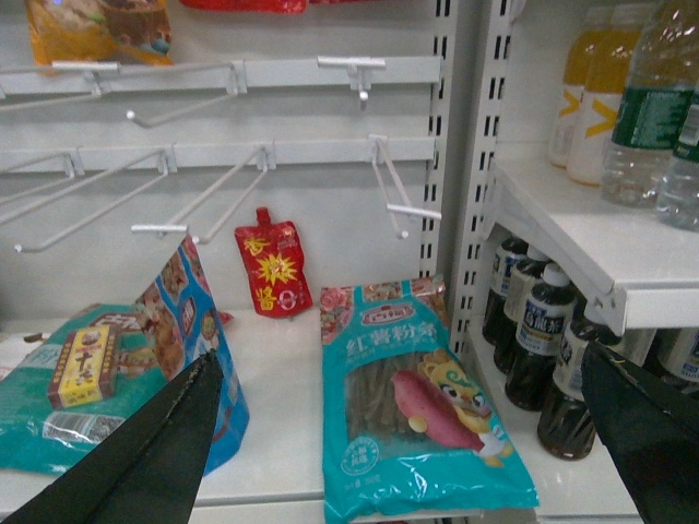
**Question:** Which sits further from the lens, pixel x=556, y=284 or pixel x=360, y=163?
1. pixel x=360, y=163
2. pixel x=556, y=284
**Answer:** 1. pixel x=360, y=163

**Question:** Measure the straight-line distance from pixel x=556, y=284 to the teal packet at x=410, y=399.
1. 110.0cm
2. 64.6cm
3. 22.2cm
4. 37.9cm
**Answer:** 3. 22.2cm

**Question:** Quick one: depth of the teal packet at x=410, y=399?
1. 27.0cm
2. 49.3cm
3. 90.0cm
**Answer:** 2. 49.3cm

**Question:** For my depth test, please say which of pixel x=614, y=180 and pixel x=314, y=285 is the farther object.
1. pixel x=314, y=285
2. pixel x=614, y=180
**Answer:** 1. pixel x=314, y=285

**Question:** What's the depth to pixel x=285, y=261?
1. 115.3cm
2. 68.4cm
3. 40.6cm
**Answer:** 2. 68.4cm

**Question:** How far away from the viewer does pixel x=31, y=35 sit?
1. 49.0cm
2. 27.5cm
**Answer:** 1. 49.0cm

**Question:** So how far is pixel x=285, y=261 from pixel x=314, y=285?
1. 16.2cm
2. 24.8cm
3. 6.9cm
4. 10.6cm
**Answer:** 3. 6.9cm

